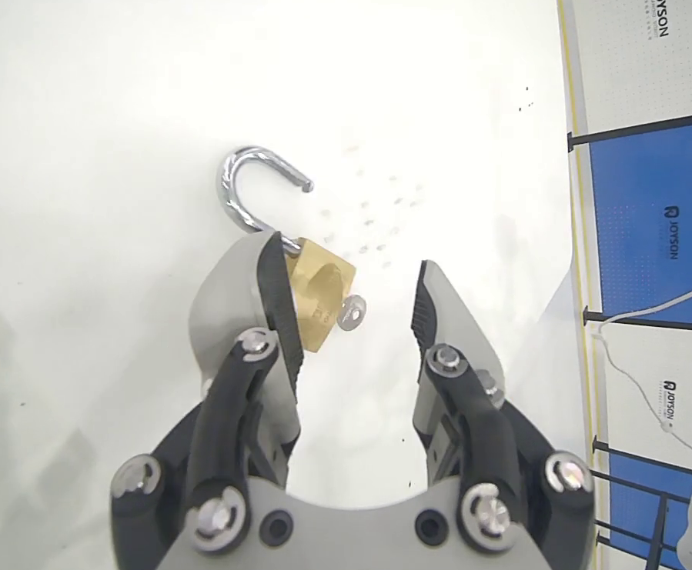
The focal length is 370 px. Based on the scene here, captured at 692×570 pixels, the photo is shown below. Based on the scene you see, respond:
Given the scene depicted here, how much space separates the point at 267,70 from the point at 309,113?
0.085ft

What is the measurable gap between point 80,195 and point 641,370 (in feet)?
12.586

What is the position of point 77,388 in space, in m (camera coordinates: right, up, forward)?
(-0.086, -0.033, 0.118)

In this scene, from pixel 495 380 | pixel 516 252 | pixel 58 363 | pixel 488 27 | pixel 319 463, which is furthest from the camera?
pixel 516 252

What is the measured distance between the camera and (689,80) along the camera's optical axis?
1942mm

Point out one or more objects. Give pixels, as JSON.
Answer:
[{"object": "brass padlock", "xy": [320, 300]}, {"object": "silver key", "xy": [351, 312]}]

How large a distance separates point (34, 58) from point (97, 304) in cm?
7.4

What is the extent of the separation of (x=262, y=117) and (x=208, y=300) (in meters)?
0.094

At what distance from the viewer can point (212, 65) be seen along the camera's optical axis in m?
0.137

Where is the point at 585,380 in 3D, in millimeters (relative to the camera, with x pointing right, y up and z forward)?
(2255, -903, 3331)

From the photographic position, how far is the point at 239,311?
93mm

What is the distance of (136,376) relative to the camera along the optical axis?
0.130m

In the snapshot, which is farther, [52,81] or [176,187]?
[176,187]

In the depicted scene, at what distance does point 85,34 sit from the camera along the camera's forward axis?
0.109 metres

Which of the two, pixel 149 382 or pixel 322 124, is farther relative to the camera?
pixel 322 124

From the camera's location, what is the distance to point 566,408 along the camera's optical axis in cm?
300.6

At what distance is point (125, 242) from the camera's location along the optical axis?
0.124 m

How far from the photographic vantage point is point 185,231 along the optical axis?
137mm
